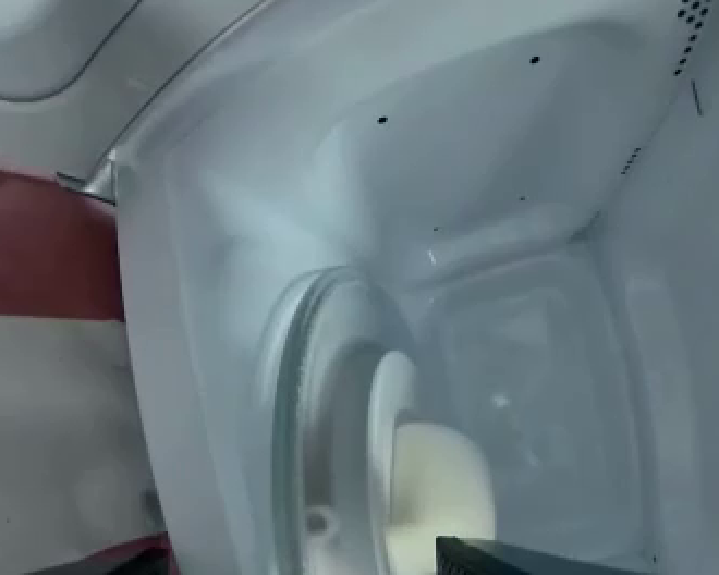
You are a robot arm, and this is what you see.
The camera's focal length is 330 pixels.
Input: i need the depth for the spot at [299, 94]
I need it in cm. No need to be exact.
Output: 9
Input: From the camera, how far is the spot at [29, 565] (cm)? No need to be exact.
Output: 4
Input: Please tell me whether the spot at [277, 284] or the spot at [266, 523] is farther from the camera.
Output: spot at [277, 284]
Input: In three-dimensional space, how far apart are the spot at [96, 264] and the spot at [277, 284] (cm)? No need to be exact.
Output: 7
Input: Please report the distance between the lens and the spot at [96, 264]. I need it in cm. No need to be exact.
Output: 10
